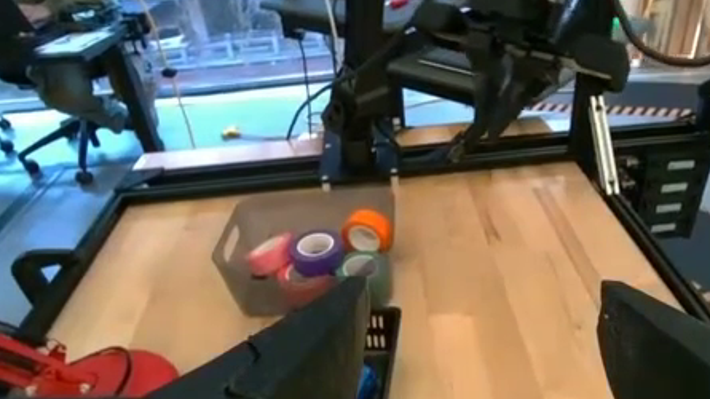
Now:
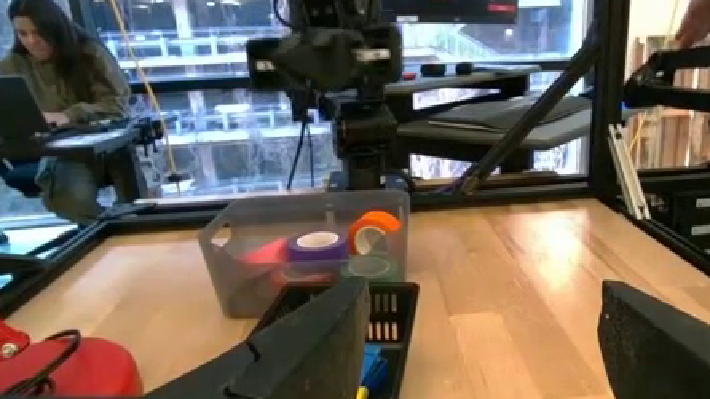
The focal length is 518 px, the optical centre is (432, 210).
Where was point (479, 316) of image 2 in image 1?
[453, 318]
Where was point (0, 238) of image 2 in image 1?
[3, 123]
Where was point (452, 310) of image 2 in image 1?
[432, 308]
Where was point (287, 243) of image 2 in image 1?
[290, 246]
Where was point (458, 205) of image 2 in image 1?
[444, 170]
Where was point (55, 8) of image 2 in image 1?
out of view
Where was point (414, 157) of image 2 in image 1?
[406, 91]
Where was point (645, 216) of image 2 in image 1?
[614, 191]
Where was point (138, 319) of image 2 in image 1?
[170, 316]
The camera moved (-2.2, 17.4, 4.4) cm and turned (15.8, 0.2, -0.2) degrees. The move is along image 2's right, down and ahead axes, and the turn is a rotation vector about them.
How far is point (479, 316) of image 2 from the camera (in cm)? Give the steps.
In image 1: (453, 318)
Lens distortion: small
With the camera's turn undone = (453, 318) rotated by (-15.8, -0.2, 0.2) degrees = (453, 481)
Disparity in y = 481 - 316 = 165 px
Pixels from centre = 481 - 210 = 271 px
Depth = (focal length * move down - pixels from centre * move ahead) / disparity = (518 * 17.4 - 271 * 4.4) / 165 = (9013.2 - 1192.4) / 165 = 7820.8 / 165 = 47.4 cm
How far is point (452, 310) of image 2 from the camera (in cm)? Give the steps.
In image 1: (432, 308)
Lens distortion: small
With the camera's turn undone = (432, 308) rotated by (-15.8, -0.2, 0.2) degrees = (429, 468)
Disparity in y = 468 - 310 = 158 px
Pixels from centre = 468 - 210 = 258 px
Depth = (focal length * move down - pixels from centre * move ahead) / disparity = (518 * 17.4 - 258 * 4.4) / 158 = (9013.2 - 1135.2) / 158 = 7878 / 158 = 49.9 cm
